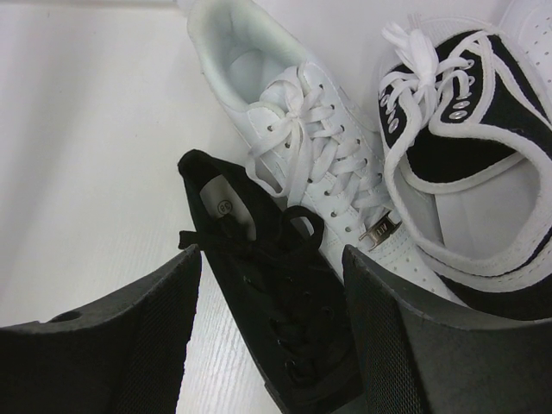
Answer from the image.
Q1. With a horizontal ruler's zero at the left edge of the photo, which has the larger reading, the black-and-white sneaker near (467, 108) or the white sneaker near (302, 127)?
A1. the black-and-white sneaker

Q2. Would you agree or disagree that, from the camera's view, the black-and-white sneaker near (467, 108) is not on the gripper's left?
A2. agree

